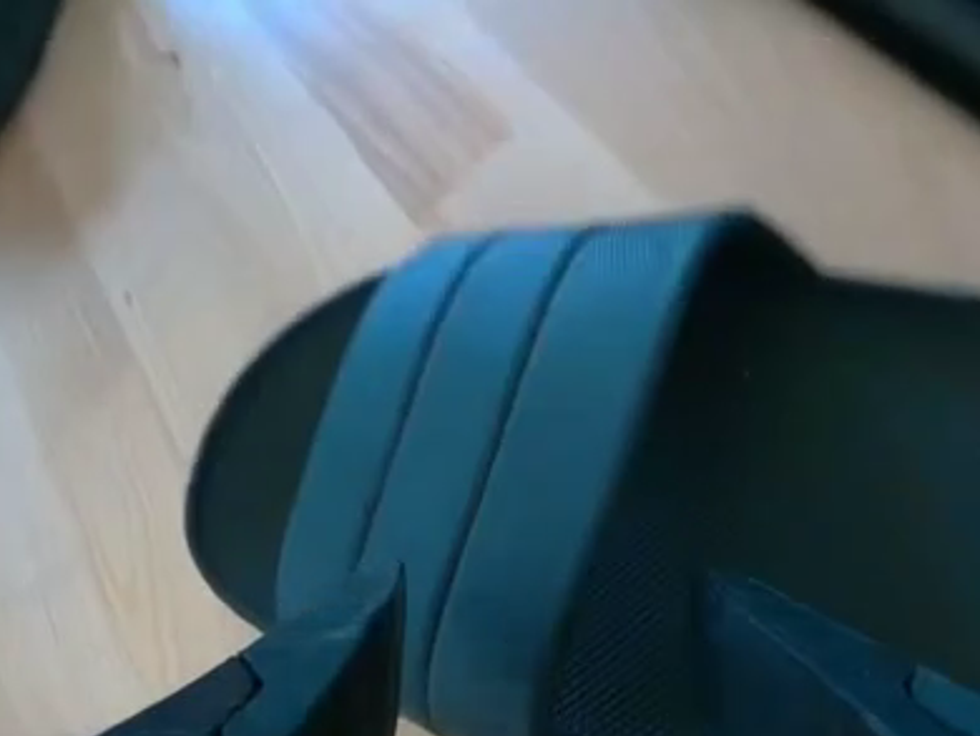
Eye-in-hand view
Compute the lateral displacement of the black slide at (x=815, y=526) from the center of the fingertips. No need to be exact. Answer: 4 cm to the right
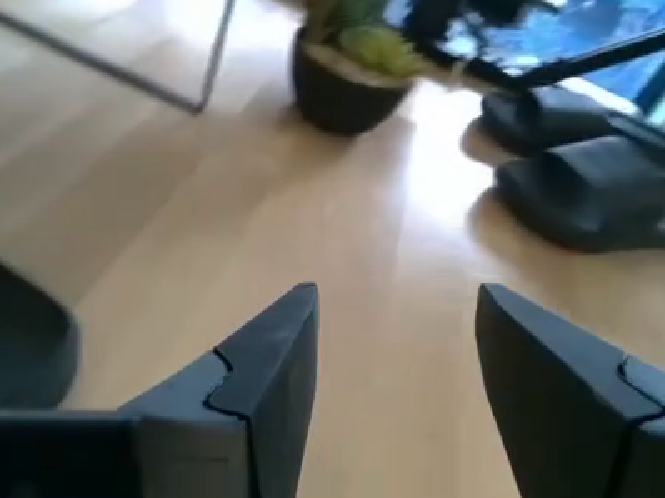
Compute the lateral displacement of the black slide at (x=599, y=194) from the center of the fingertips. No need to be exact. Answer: 20 cm to the right
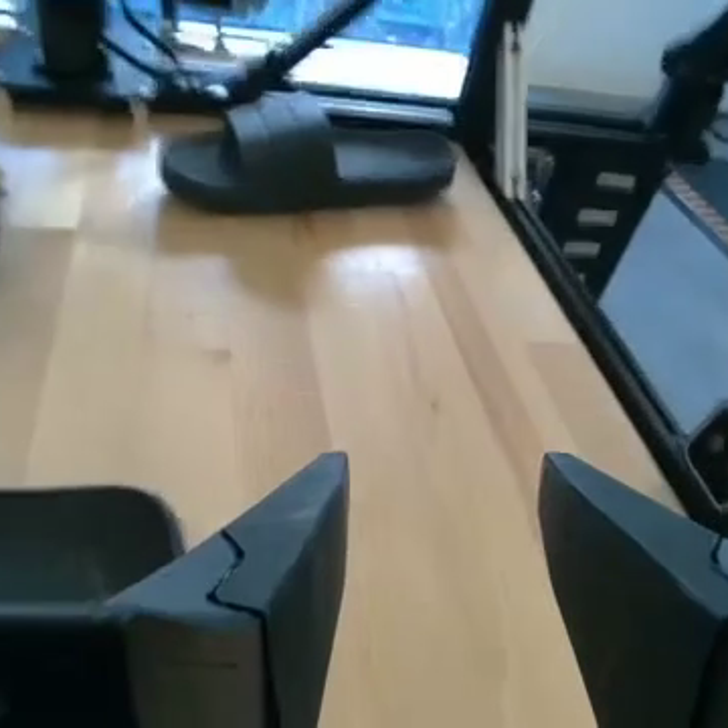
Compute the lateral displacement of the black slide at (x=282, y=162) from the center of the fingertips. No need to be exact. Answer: 8 cm to the left
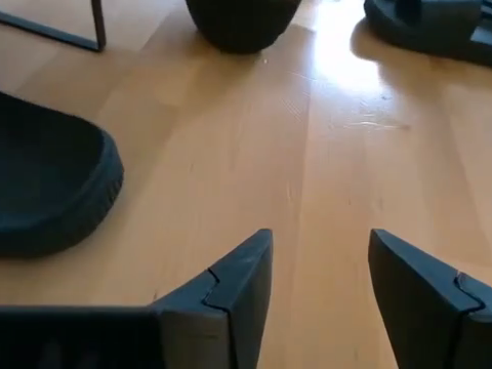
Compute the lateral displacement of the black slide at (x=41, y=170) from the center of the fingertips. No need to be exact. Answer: 13 cm to the left
